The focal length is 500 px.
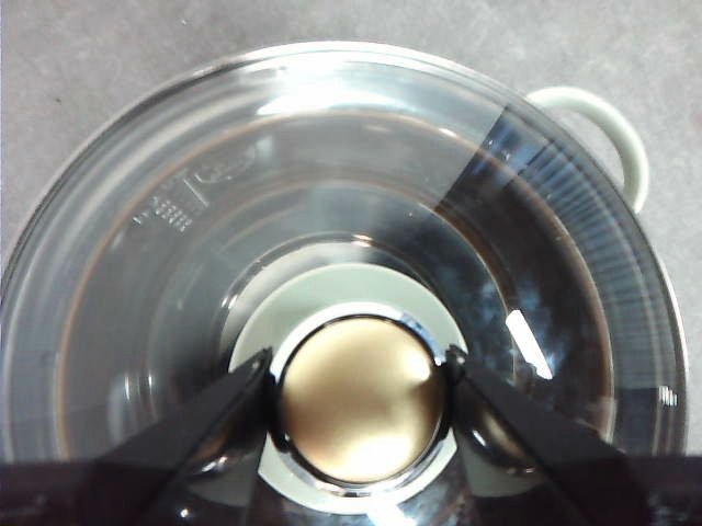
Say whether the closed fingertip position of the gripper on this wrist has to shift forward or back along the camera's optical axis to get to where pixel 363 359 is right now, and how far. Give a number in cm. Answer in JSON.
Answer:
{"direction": "back", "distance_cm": 3.4}

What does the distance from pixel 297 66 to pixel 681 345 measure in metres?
0.17

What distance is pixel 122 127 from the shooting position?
17.2 cm

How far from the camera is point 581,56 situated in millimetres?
350

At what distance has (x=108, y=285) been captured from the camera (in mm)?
194

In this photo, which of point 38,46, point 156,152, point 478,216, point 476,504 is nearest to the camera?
point 476,504

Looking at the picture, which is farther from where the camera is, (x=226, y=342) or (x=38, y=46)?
(x=38, y=46)

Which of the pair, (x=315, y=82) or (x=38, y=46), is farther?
(x=38, y=46)

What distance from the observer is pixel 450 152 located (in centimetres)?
20.4

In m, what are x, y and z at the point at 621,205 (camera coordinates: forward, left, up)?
(0.187, -0.098, 0.022)

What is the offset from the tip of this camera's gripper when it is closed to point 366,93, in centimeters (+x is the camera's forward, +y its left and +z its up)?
(5.7, -0.3, 9.2)

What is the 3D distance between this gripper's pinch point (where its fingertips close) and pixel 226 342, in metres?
0.13

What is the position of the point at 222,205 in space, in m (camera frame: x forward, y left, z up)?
(0.204, 0.056, 0.024)

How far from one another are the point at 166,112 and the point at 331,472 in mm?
138

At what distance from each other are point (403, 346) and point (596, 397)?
12.8 centimetres

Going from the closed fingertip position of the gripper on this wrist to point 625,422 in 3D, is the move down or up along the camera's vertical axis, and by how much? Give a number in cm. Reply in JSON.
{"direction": "down", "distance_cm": 3.1}

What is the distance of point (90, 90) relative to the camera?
0.32 meters

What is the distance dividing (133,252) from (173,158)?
4.2 centimetres

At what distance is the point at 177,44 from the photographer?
0.33 metres

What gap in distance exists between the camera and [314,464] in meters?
0.10

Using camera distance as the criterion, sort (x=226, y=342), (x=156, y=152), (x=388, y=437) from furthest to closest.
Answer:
(x=226, y=342)
(x=156, y=152)
(x=388, y=437)

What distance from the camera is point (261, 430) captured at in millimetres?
88

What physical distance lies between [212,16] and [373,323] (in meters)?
0.31

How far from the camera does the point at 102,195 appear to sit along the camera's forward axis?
17.9 cm

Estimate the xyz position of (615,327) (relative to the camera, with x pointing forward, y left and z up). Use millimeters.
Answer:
(190, -97, -24)

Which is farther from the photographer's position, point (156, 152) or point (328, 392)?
point (156, 152)
